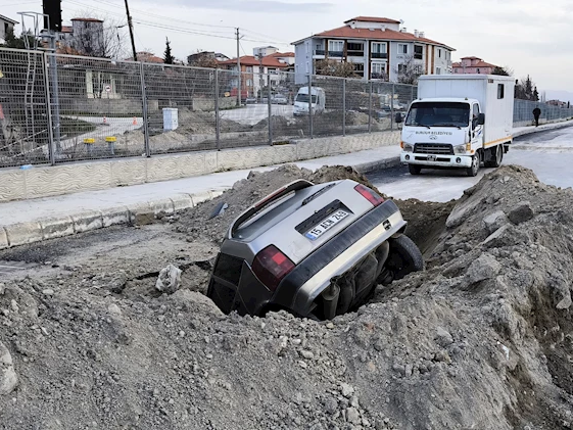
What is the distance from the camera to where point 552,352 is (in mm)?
4582

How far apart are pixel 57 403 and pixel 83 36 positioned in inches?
2664

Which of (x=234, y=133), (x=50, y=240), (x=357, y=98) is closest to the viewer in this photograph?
(x=50, y=240)

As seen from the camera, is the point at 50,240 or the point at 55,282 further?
the point at 50,240

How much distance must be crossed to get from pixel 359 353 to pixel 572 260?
2918mm

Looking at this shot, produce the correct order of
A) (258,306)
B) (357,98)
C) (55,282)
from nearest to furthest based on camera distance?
(258,306) < (55,282) < (357,98)

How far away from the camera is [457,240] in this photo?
6817mm

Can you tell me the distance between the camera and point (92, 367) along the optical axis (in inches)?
132

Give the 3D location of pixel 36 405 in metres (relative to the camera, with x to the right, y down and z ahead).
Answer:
(-1.15, 0.88, 3.04)

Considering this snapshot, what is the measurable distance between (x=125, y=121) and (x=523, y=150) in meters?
17.6

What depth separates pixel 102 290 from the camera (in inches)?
246

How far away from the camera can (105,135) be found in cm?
1290

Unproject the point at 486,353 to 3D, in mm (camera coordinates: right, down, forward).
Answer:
(1263, 877, 4037)

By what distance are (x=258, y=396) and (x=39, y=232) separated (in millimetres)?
6293

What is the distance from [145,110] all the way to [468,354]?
11.1 metres

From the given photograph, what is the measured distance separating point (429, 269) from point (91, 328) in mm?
3408

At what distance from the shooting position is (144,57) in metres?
78.2

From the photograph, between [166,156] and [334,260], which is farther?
[166,156]

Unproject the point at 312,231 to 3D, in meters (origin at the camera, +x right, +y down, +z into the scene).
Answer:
(0.19, 0.12, 4.86)

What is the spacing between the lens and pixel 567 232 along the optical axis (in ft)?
19.9

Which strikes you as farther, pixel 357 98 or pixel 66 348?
pixel 357 98

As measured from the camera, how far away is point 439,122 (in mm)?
16674

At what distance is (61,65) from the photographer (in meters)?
11.8
